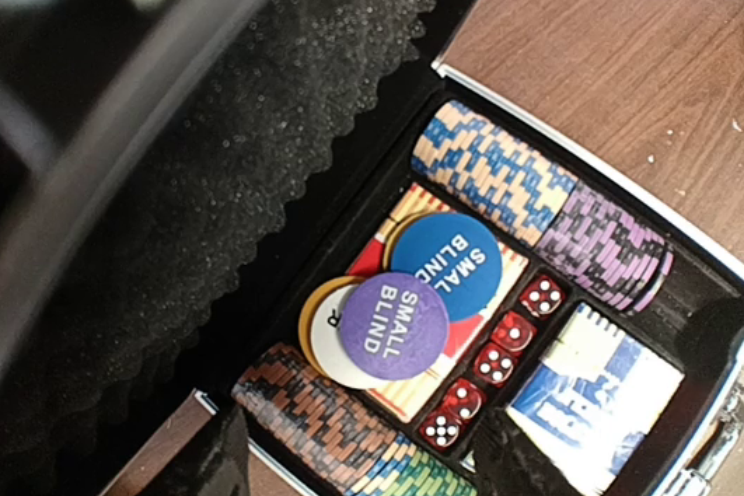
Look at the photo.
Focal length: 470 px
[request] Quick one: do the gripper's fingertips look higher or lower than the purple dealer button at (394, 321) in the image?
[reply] lower
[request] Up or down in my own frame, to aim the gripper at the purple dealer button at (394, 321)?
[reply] down
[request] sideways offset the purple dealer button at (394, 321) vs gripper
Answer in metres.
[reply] right 0.014
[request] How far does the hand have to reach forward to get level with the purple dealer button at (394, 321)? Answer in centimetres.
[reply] 9.1
